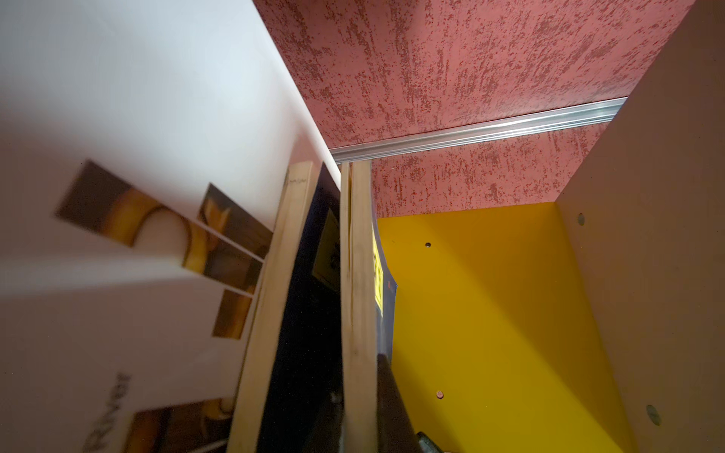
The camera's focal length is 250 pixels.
[request] Checking: how far is point (429, 129) from my camera right now in millimetres? Return JSON.
[reply] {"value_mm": 635}
[request] Checking: how far is point (151, 389) from my camera right now in millimetres? Return JSON.
[reply] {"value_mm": 55}
[request] Checking: how far is point (480, 381) from my camera right now in millimetres? Return JSON.
[reply] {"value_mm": 204}
[request] Checking: how far is point (399, 383) from my camera right now in millimetres? Return JSON.
[reply] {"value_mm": 216}
